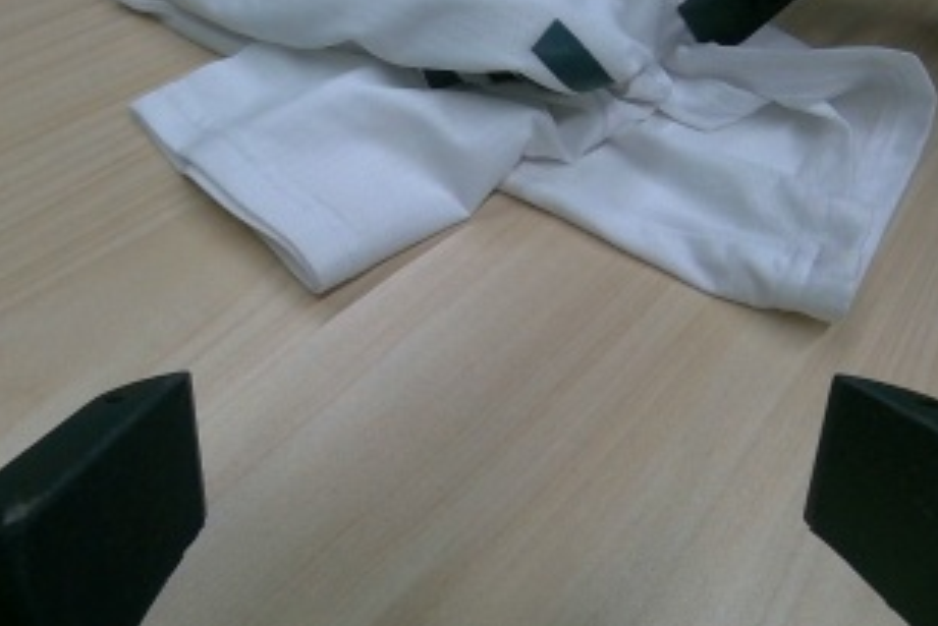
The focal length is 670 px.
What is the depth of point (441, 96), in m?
0.208
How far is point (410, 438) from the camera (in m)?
0.161
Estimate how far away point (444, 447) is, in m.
0.160
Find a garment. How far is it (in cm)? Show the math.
Pixel: (398, 102)
Endpoints: (141, 121), (915, 163)
Size in pixels = sqrt((915 - 141)**2 + (163 - 121)**2) = 775 px
True size ~ 25.9 cm
Depth = focal length * true size / size in pixels = 670 * 25.9 / 775 = 22.4 cm
